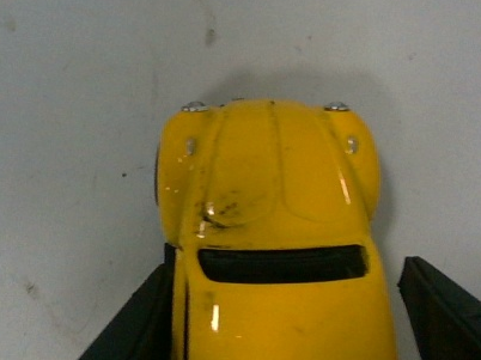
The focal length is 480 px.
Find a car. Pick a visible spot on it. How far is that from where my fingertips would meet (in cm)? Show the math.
Where the fingertips would meet: pixel (266, 271), depth ≈ 10.0 cm
Car: pixel (276, 291), depth ≈ 8.1 cm
Ahead = object depth − fingertip depth = 8.1 − 10.0 = -1.9 cm
Right of the fingertips ≈ 0.0 cm
Down from the fingertips ≈ -0.1 cm
Straight-line distance = √(ahead² + right² + down²) = √((-1.9)² + 0.0² + (-0.1)²) = 1.9 cm
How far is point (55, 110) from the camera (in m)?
0.117
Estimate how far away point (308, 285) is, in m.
0.082
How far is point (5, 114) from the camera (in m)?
0.115
